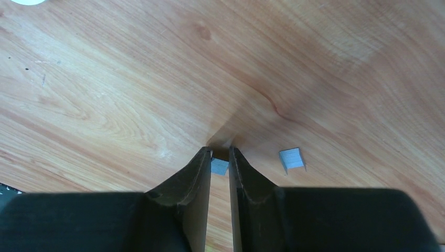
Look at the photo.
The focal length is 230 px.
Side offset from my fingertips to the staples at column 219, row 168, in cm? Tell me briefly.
Close to 0.6 cm right.

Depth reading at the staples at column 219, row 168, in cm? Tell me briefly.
It's 15.6 cm away.

